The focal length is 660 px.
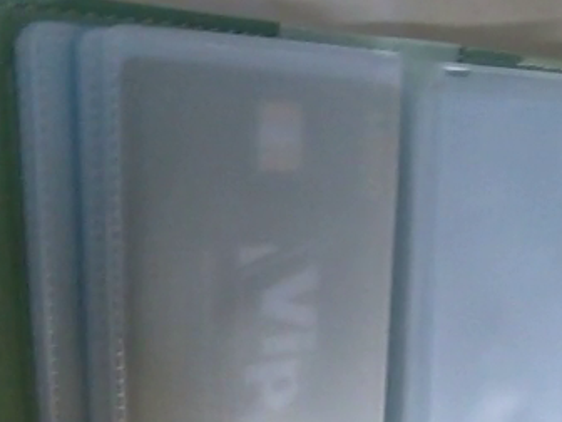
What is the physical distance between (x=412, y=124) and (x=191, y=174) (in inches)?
1.89

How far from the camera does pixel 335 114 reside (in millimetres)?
116

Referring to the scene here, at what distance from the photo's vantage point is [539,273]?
150 millimetres

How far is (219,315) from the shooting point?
0.105 m

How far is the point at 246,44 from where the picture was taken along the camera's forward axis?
0.105m

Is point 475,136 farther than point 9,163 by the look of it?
Yes

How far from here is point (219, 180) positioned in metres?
0.104

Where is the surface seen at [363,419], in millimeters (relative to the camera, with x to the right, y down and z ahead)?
(16, 40, 124)

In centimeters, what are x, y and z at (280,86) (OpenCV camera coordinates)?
(0.0, -2.0, 10.9)

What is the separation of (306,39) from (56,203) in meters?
0.060

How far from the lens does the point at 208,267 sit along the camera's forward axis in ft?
0.339

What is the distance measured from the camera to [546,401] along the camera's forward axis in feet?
0.512

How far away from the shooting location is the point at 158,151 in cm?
9.8

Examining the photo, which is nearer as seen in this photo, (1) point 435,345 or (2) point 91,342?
(2) point 91,342

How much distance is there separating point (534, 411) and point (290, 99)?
0.099 m

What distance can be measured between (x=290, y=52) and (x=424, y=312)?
5.8 centimetres

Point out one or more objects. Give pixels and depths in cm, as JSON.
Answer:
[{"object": "card", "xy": [250, 319], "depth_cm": 10.8}]
